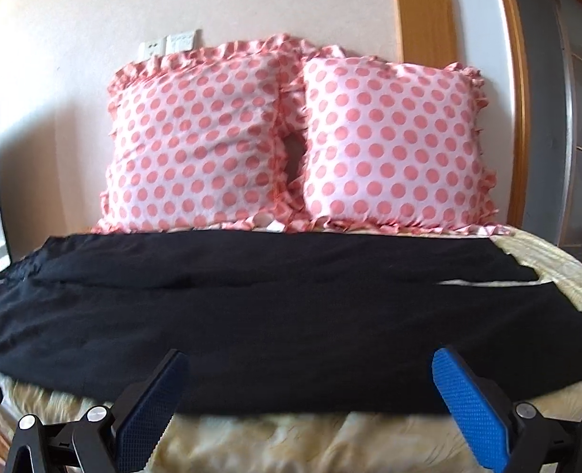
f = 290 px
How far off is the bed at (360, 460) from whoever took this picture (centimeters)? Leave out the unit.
12.4
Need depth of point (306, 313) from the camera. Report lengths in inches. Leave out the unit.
10.2
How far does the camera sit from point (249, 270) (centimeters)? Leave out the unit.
34.6
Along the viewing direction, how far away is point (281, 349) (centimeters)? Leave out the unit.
21.0
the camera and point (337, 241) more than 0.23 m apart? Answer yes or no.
yes
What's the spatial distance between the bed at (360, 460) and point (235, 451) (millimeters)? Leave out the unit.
71
